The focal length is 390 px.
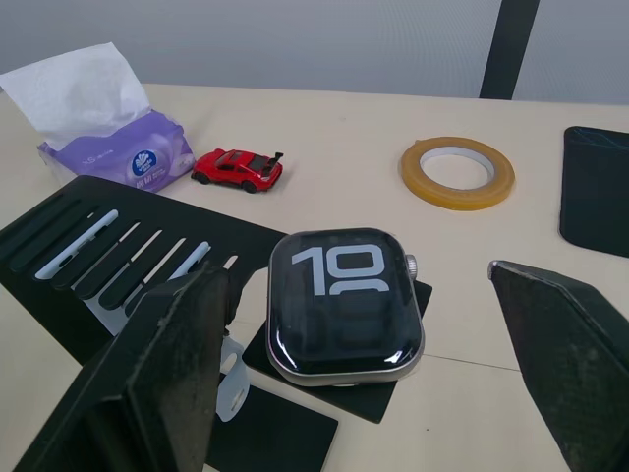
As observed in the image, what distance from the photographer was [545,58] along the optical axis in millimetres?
598

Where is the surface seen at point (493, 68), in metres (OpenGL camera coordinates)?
(0.293, 0.267, -0.619)

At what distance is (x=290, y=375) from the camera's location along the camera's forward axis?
0.093m

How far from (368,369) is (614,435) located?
4.6 cm

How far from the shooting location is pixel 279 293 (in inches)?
4.16

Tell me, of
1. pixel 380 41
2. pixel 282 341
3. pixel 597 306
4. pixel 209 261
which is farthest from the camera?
pixel 380 41

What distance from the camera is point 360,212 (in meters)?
0.376

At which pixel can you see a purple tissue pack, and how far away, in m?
(108, 147), 0.358 m

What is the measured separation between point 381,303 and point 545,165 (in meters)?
0.406

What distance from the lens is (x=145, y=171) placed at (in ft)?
1.252

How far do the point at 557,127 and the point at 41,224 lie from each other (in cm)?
53.7

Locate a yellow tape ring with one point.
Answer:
[456,172]

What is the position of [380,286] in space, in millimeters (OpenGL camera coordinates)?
(18, -14, -102)

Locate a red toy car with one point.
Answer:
(236,168)

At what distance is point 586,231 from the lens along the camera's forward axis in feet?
1.124

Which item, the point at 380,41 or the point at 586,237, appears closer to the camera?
the point at 586,237

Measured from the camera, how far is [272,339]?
9.8 centimetres

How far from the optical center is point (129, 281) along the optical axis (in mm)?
133

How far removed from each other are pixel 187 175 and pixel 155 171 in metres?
0.044

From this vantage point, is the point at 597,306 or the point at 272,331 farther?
the point at 272,331
